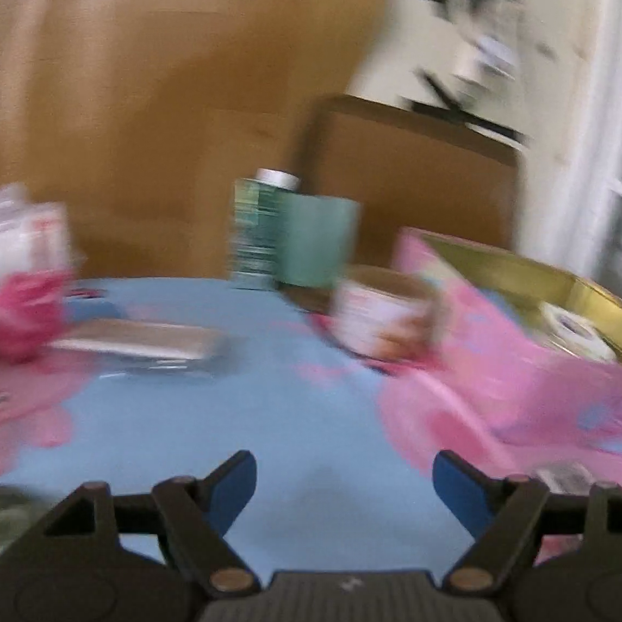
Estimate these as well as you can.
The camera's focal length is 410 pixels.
[request] Need to know the nearer one: the teal cup or the pink balled cloth.
[reply] The pink balled cloth
[request] To grasp the teal cup, what opening width is needed? Give it in cm.
[reply] Roughly 8.5 cm
[request] Next, the distance between the pink balled cloth seen at (25, 310) and the teal cup seen at (318, 226). Give it in cm.
[reply] Roughly 30.6 cm
